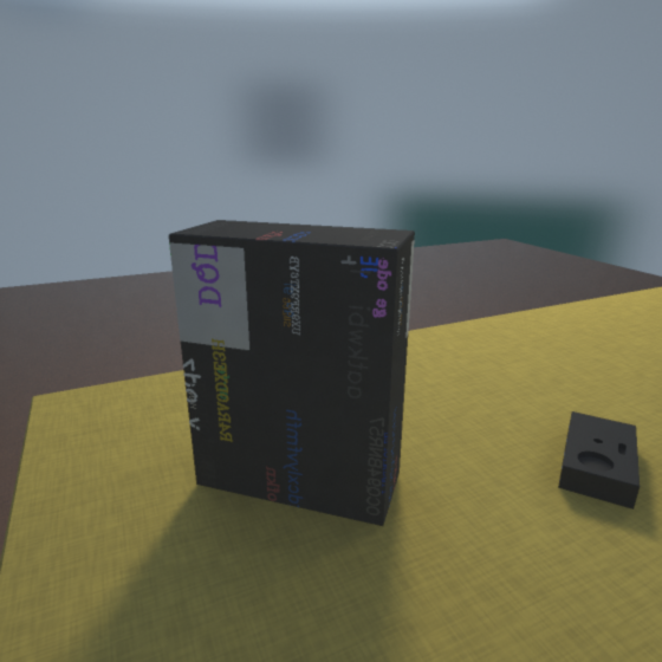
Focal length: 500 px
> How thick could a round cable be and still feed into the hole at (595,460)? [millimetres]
22 mm.
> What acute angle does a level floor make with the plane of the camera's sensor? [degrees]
69°.
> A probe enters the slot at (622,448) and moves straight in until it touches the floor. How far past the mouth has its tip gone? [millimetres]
4 mm.
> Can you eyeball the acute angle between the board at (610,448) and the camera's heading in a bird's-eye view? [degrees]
28°.
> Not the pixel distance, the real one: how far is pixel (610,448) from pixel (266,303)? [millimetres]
260 mm.
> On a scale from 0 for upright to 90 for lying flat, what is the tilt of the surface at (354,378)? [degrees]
0°.
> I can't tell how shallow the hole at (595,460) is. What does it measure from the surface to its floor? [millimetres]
4 mm.
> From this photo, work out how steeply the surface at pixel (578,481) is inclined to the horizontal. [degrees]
90°.
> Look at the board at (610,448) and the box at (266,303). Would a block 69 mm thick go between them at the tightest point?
Yes.
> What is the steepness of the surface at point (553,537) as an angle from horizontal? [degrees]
0°.
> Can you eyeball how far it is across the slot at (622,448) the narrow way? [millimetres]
5 mm.
